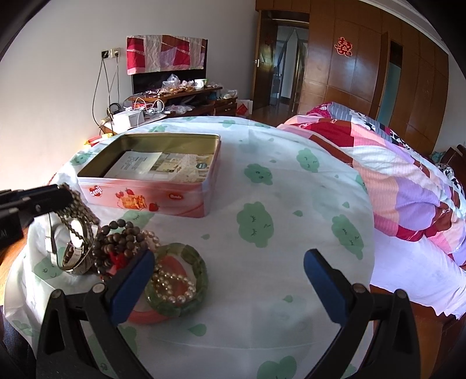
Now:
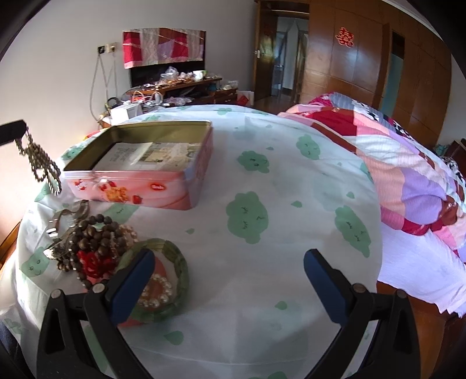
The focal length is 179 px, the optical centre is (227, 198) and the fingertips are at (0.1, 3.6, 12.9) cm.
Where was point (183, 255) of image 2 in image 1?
[202, 258]
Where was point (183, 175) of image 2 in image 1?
[199, 187]
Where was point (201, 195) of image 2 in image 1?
[212, 205]
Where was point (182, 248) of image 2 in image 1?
[200, 252]
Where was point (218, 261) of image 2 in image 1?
[232, 263]
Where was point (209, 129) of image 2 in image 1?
[218, 142]
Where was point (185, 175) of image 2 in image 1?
[202, 187]
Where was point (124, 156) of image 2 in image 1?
[135, 165]
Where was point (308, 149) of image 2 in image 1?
[308, 163]
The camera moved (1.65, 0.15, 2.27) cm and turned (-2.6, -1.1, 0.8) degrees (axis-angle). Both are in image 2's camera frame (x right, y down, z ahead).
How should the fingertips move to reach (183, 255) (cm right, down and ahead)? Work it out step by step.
Same point in image 1: (202, 258)
Lens distortion: small
Corrected for the turn = (202, 258) rotated by (2.6, 1.1, -0.8) degrees = (207, 249)
Shift in x = 207 − 183 = 24 px
Pixels from centre = 207 − 227 = -20 px
Depth = (focal length × move right − pixels from centre × move ahead) / shift = (179 × 1.65 − (-20) × 2.27) / 24 = (295.35 − (-45.4)) / 24 = 340.75 / 24 = 14.2 cm
Right of the camera ≈ -3.7 cm
Down from the camera ≈ 4.8 cm
Offset = (right, down, depth) − fingertips = (-3.7, 4.8, 14.2) − (0.1, 3.6, 12.9) = (-3.8, 1.2, 1.3) cm
Between the fingers? maybe
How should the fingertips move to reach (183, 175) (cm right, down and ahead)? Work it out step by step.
Same point in image 1: (199, 187)
Lens distortion: too large to triangulate
Depth ≈ 15.9 cm
Right of the camera ≈ -4.1 cm
Down from the camera ≈ -2.1 cm
Offset = (right, down, depth) − fingertips = (-4.1, -2.1, 15.9) − (0.1, 3.6, 12.9) = (-4.2, -5.7, 3.0) cm
Between the fingers? no
